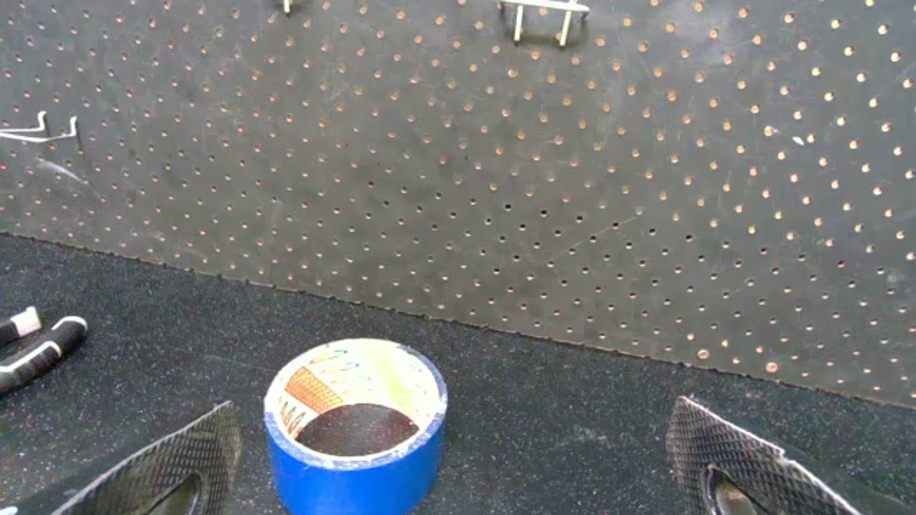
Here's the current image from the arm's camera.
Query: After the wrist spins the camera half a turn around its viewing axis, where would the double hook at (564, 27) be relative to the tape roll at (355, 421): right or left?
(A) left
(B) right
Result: A
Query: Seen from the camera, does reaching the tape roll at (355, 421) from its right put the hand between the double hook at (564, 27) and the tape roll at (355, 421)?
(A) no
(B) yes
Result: B
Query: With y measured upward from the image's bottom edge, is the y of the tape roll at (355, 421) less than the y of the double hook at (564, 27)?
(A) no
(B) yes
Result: B
